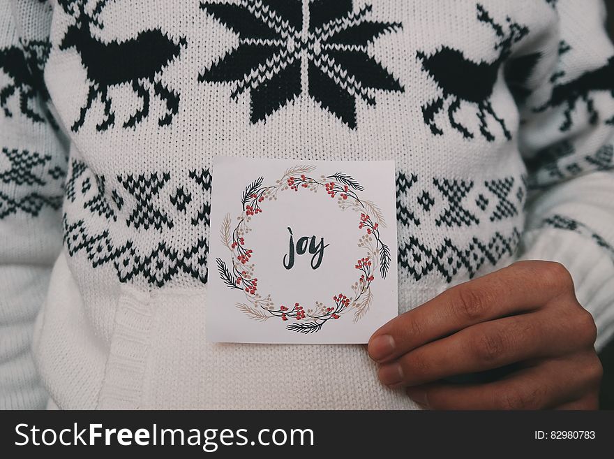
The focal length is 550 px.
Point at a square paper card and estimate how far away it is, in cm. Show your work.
Location: (301, 251)
Opposite edges: (206, 301), (395, 200)
Apparent size = sqrt((395 - 206)**2 + (301 - 200)**2) = 214 px
Real size ~ 11.6 cm
Depth = focal length * real size / apparent size = 550 * 11.6 / 214 = 29.8 cm
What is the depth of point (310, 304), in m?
0.297
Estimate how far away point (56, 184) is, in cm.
38.4
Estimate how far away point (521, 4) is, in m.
0.359
